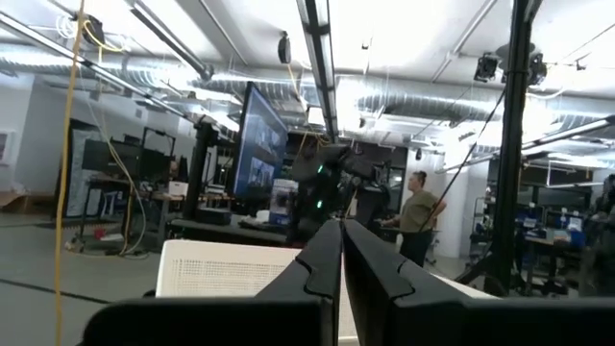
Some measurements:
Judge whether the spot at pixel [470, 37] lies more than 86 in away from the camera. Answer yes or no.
yes
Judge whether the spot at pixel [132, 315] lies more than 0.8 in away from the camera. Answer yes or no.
yes
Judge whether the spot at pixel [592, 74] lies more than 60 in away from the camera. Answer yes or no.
yes
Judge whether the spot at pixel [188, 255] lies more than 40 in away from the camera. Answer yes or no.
no
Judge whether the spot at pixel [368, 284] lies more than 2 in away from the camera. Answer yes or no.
yes
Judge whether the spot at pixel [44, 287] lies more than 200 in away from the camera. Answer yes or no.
no
